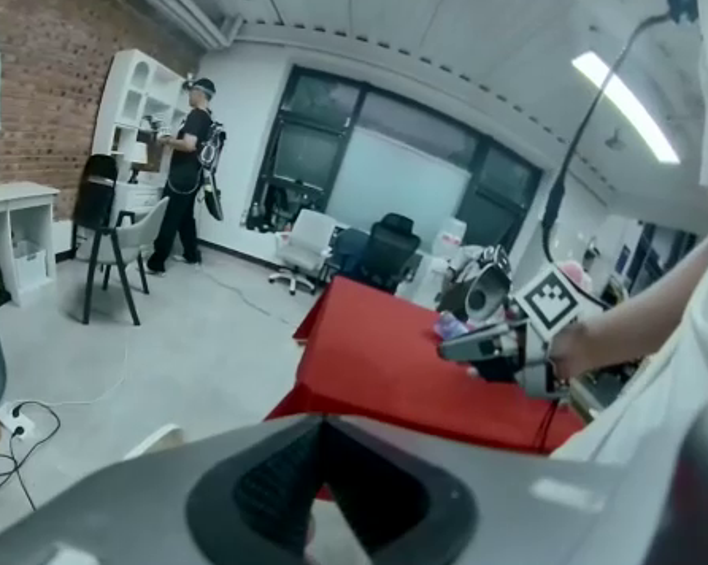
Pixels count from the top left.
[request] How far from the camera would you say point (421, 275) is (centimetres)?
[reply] around 286.8cm
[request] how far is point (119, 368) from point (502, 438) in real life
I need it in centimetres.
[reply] around 154.2cm
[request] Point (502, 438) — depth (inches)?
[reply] around 14.3in
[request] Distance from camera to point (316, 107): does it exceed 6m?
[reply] no
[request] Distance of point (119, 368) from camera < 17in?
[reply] no
